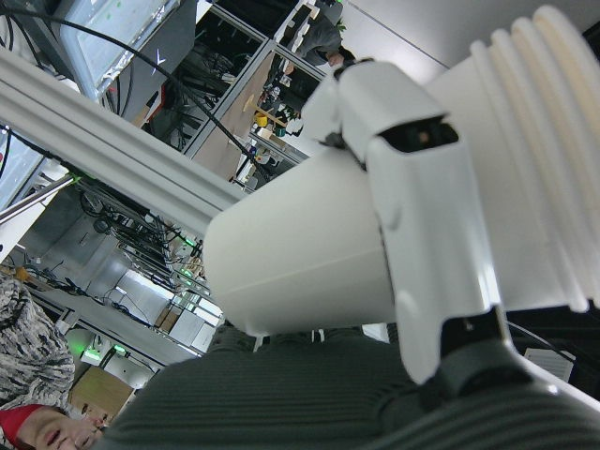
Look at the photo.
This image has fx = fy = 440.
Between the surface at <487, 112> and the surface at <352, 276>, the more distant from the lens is the surface at <352, 276>.
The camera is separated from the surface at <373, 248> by 10.5 cm.
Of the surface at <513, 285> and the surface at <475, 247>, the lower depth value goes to the surface at <475, 247>.
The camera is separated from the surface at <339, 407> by 8.4 cm.
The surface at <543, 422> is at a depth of 6.3 cm.
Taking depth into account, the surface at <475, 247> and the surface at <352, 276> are 4.1 cm apart.
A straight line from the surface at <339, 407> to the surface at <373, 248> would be 3.8 cm long.
